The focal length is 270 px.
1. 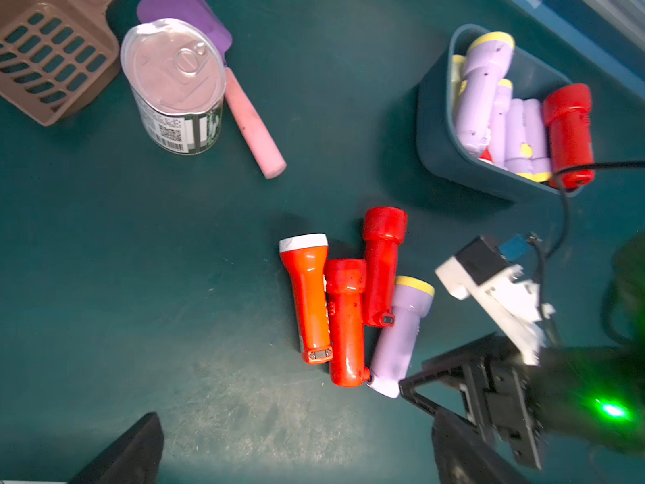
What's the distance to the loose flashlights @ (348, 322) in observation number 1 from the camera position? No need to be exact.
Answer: Its depth is about 268 mm.
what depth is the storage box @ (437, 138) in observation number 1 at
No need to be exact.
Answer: Approximately 337 mm.
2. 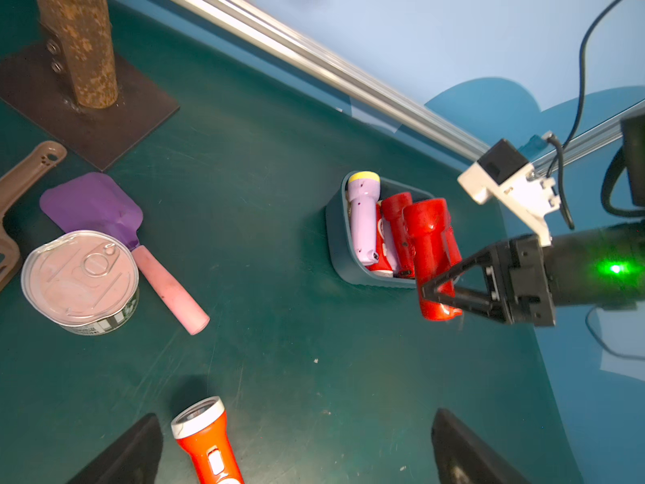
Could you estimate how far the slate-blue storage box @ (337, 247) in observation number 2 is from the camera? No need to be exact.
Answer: Maybe 381 mm.
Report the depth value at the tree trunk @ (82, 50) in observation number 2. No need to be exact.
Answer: The camera is 246 mm from the tree trunk @ (82, 50) in observation number 2.
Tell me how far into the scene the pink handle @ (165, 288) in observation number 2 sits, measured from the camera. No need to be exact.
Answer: Around 260 mm.
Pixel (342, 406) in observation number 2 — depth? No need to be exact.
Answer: Approximately 351 mm.
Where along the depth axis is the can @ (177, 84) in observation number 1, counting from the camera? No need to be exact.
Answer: Approximately 212 mm.
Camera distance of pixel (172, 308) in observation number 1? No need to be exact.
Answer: 237 mm or so.
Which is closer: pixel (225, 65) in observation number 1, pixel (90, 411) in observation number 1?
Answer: Pixel (90, 411) in observation number 1 sits closer.
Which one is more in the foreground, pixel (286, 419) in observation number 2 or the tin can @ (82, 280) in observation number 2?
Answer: Looks like the tin can @ (82, 280) in observation number 2.
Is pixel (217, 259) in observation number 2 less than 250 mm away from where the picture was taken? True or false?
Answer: False
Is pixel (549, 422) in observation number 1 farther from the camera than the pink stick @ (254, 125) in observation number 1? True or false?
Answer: False
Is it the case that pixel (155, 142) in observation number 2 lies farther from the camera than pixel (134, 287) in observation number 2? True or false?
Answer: True
